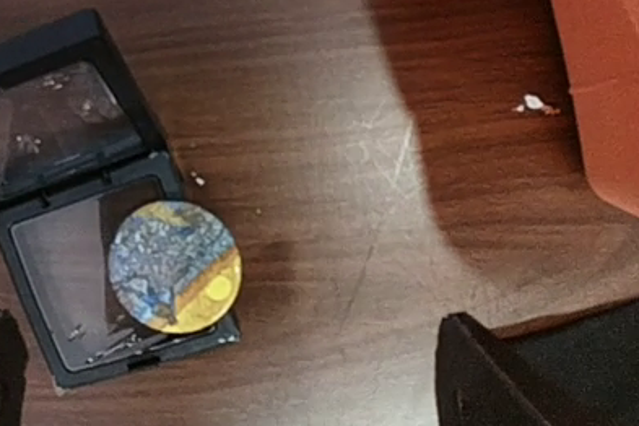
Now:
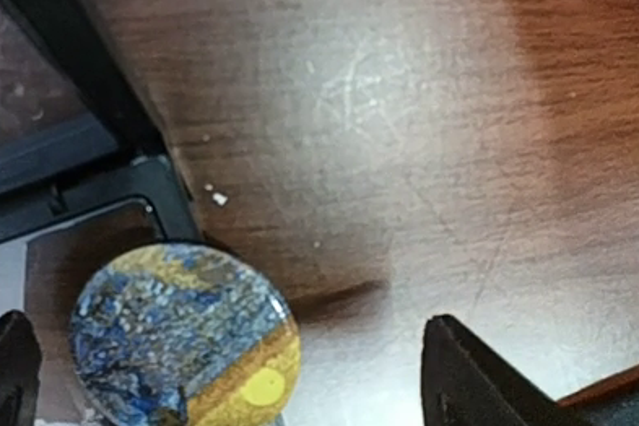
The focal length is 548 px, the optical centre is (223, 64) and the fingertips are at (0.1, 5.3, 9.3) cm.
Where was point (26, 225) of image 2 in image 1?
[87, 192]
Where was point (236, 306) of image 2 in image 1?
[204, 236]
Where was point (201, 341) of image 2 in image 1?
[183, 258]
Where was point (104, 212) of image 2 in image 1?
[132, 184]
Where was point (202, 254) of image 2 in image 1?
[185, 206]
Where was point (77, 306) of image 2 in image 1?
[114, 238]
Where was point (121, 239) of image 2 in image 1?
[141, 199]
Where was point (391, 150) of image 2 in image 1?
[309, 154]
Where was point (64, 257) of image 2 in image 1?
[108, 210]
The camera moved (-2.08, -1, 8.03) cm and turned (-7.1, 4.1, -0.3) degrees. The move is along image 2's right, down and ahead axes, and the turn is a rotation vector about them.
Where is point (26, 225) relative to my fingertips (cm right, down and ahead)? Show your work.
Match in image 1: (87, 192)
Lens distortion: large, but it has little effect on this depth
Corrected for the turn = (87, 192) rotated by (7.1, -4.1, 0.3) degrees = (47, 123)
Disparity in y = 123 − 225 = -102 px
Pixels from centre = 123 − 64 = 59 px
Depth = (focal length × move down − pixels from centre × move ahead) ÷ disparity = (548 × (-1) − 59 × 8.03) ÷ (-102) = (-548 − 473.77) ÷ (-102) = -1021.77 ÷ (-102) = 10.0 cm
Right of the camera ≈ -3.9 cm
Down from the camera ≈ 3.2 cm
From the fingertips = (right, down, depth) − fingertips = (-3.9, 3.2, 10.0) − (0.1, 5.3, 9.3) = (-4.0, -2.1, 0.7) cm
Would the fingertips close on that exact spot? maybe
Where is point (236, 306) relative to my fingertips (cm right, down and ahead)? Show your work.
Match in image 1: (204, 236)
Lens distortion: large, but it has little effect on this depth
Corrected for the turn = (204, 236) rotated by (7.1, -4.1, 0.3) degrees = (165, 164)
Disparity in y = 164 − 306 = -142 px
Pixels from centre = 164 − 64 = 100 px
Depth = (focal length × move down − pixels from centre × move ahead) ÷ disparity = (548 × (-1) − 100 × 8.03) ÷ (-142) = (-548 − 803) ÷ (-142) = -1351 ÷ (-142) = 9.5 cm
Right of the camera ≈ 0.2 cm
Down from the camera ≈ 4.5 cm
From the fingertips = (right, down, depth) − fingertips = (0.2, 4.5, 9.5) − (0.1, 5.3, 9.3) = (0.1, -0.8, 0.2) cm
Would the fingertips close on that exact spot? maybe
